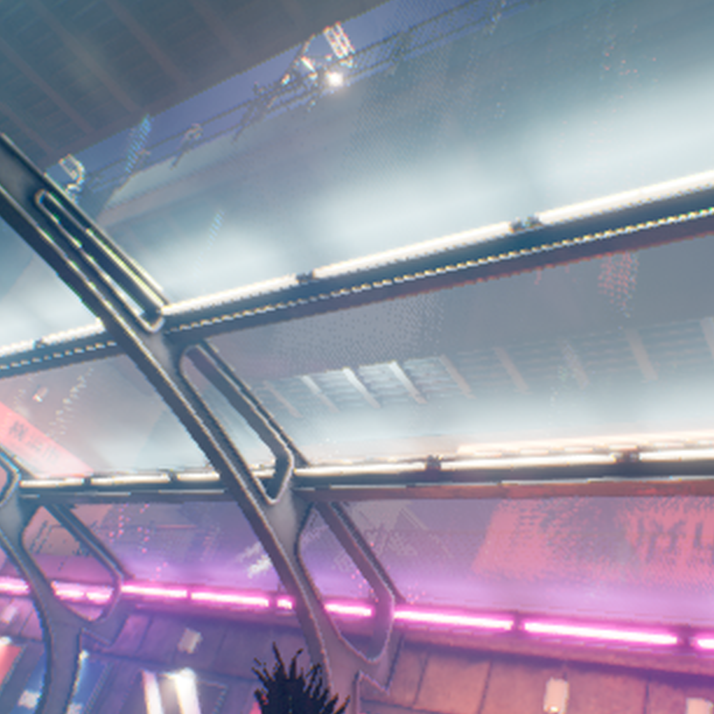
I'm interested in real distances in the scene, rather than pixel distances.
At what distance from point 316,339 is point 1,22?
10.0 meters

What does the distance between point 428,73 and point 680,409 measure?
9.88 m

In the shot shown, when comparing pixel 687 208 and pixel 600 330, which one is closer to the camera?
pixel 687 208

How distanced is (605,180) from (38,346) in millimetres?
11271

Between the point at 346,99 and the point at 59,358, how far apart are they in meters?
10.8

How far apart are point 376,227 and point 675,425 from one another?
8904mm

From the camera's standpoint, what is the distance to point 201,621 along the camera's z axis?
1542cm

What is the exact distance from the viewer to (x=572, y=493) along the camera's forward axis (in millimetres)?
7919

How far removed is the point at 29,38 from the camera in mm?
17938

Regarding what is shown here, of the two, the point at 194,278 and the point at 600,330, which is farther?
the point at 194,278

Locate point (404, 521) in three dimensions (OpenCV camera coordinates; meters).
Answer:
(3.35, 11.51, 50.45)

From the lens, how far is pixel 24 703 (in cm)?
1664

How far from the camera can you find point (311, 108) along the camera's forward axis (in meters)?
19.2

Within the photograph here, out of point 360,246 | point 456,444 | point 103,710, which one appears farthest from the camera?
point 456,444

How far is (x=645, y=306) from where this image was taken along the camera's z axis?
15661 mm

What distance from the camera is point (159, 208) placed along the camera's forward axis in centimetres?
2073

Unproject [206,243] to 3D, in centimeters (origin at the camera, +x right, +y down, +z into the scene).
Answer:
(-421, -307, 2166)

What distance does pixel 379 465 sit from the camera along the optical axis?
9.32 meters

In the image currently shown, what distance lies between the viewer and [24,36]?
58.8ft

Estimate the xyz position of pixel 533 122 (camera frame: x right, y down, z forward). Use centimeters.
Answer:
(346, -449, 1497)

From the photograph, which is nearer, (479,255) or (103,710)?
(479,255)

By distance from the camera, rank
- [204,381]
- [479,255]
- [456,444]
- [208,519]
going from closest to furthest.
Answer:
[479,255] < [456,444] < [204,381] < [208,519]

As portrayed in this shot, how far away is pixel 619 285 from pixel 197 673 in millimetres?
11670
